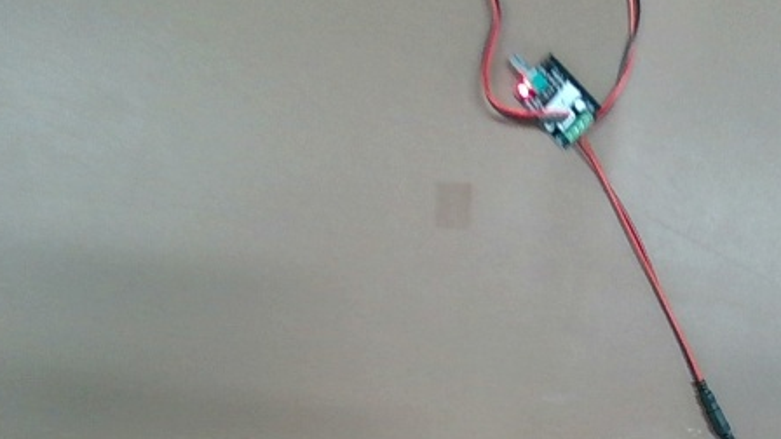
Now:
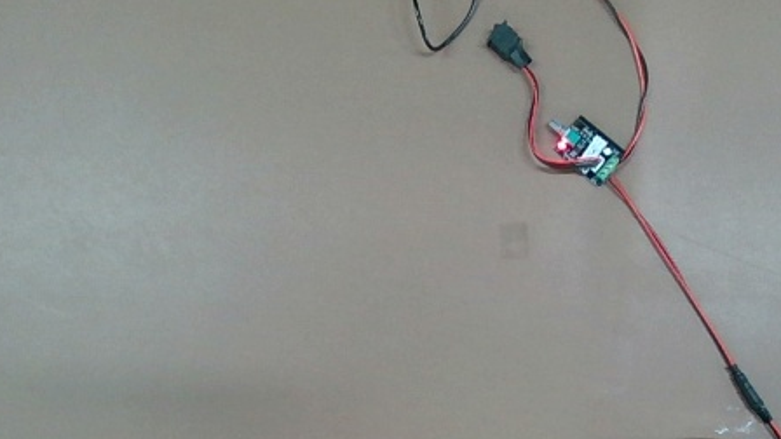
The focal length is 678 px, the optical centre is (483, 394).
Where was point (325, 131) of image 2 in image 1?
[218, 36]
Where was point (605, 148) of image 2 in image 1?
[577, 101]
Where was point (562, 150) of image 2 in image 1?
[523, 97]
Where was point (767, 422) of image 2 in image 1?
out of view
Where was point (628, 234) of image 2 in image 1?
[594, 211]
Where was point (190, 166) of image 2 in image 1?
[31, 61]
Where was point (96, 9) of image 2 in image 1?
out of view
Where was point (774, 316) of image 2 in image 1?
[755, 327]
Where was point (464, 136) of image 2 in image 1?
[400, 64]
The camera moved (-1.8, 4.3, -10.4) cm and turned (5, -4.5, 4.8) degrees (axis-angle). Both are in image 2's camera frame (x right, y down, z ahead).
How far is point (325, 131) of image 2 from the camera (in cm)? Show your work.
Match in image 1: (218, 36)
Lens distortion: small
Without the rotation = (218, 36) rotated by (-5, 4.5, -4.8) degrees = (262, 136)
Disparity in x = 262 - 325 = -63 px
Pixels from centre = 262 - 483 = -221 px
Depth = (focal length · move right - pixels from centre · move ahead) / disparity = (678 · (-1.8) - (-221) · (-10.4)) / (-63) = (-1220.4 - 2298.4) / (-63) = -3518.8 / (-63) = 55.9 cm
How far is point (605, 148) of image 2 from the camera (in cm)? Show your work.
Match in image 1: (577, 101)
Lens distortion: small
Without the rotation = (577, 101) rotated by (-5, 4.5, -4.8) degrees = (606, 157)
Disparity in y = 157 - 148 = 9 px, too small to triangulate
Depth by eye ≈ 55.0 cm
